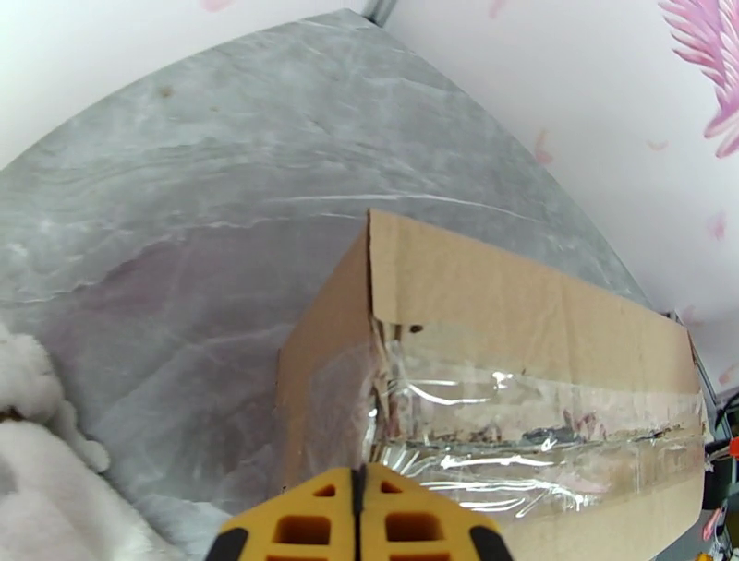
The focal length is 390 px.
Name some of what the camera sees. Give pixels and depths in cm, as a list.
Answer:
- tape (516, 435): 10.7 cm

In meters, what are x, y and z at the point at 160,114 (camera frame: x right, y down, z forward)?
(-0.181, -0.157, 0.288)

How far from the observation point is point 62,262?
0.213 m

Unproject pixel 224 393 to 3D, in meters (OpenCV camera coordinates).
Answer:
(-0.087, 0.066, 0.230)

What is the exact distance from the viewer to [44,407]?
0.152m

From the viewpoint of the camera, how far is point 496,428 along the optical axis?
10.5cm

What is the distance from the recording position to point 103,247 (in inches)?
9.09

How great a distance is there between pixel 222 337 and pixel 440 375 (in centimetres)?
18.0

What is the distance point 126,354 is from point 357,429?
0.629 ft

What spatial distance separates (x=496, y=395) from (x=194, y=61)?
41.0 centimetres

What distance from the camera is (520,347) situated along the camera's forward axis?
0.388ft

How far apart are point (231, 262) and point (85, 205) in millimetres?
132

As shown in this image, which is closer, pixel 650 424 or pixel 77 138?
pixel 650 424

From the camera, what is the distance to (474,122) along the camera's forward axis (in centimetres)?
45.1

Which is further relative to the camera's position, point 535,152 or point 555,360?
point 535,152

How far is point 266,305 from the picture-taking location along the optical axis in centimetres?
26.3

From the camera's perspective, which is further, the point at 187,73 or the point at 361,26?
the point at 361,26

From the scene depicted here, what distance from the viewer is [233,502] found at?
0.203 m
